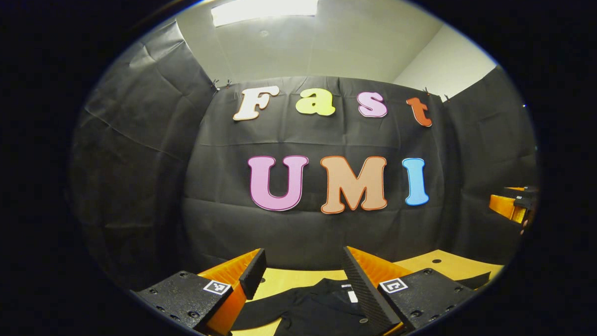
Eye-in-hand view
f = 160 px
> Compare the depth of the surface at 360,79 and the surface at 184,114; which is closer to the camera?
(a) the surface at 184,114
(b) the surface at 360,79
(a) the surface at 184,114
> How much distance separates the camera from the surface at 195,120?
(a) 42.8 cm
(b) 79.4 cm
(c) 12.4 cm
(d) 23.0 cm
(b) 79.4 cm
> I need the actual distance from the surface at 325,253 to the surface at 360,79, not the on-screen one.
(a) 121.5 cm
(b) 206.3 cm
(a) 121.5 cm
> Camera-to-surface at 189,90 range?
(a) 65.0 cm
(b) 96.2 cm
(a) 65.0 cm
